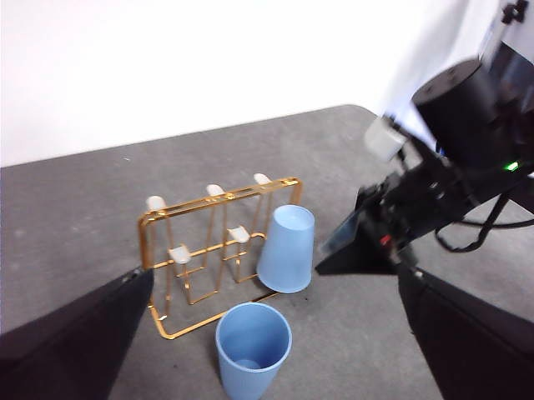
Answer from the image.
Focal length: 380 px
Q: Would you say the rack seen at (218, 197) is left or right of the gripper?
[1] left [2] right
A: 1
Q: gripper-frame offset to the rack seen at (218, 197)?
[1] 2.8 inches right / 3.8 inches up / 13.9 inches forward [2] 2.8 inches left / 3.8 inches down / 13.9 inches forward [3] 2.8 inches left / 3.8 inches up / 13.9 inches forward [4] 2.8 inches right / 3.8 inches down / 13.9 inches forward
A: 2
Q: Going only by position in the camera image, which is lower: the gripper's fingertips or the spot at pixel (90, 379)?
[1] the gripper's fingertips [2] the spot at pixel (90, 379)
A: 2
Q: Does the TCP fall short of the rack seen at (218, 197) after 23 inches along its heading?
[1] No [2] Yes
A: 1
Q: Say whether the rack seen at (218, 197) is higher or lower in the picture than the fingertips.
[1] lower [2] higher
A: 2
